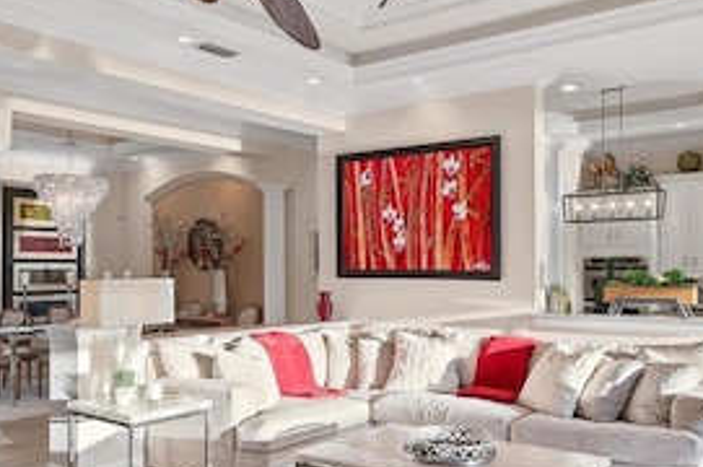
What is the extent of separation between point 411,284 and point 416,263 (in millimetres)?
185

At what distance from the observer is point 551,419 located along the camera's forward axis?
428 cm

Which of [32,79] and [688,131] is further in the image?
[688,131]

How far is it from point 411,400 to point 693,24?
2873 mm

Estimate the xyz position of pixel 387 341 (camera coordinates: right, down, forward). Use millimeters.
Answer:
(272, 796, 5533)

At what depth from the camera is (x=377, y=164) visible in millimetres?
6489

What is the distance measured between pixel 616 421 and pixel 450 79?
2811 millimetres

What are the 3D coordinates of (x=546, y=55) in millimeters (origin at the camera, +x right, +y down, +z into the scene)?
(1358, -1233, 5243)

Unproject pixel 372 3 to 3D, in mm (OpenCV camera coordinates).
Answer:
(139, -1481, 4900)

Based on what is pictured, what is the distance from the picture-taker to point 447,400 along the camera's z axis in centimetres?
469

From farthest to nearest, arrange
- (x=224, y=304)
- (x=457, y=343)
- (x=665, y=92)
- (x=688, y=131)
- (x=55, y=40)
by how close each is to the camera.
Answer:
(x=224, y=304), (x=688, y=131), (x=665, y=92), (x=457, y=343), (x=55, y=40)

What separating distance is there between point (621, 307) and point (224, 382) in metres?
3.27

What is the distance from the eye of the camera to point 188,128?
7.24 m

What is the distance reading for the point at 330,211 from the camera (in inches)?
272

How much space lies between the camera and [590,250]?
835 cm

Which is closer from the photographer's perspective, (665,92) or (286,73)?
(286,73)

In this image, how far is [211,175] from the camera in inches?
370

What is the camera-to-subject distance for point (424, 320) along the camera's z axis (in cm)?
614

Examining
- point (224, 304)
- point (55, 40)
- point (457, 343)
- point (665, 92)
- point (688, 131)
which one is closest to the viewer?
point (55, 40)

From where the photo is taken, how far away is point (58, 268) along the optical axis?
34.0 ft

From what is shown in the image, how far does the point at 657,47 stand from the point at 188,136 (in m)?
4.30

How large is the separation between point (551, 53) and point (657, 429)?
8.55 ft

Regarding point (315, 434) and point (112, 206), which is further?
point (112, 206)
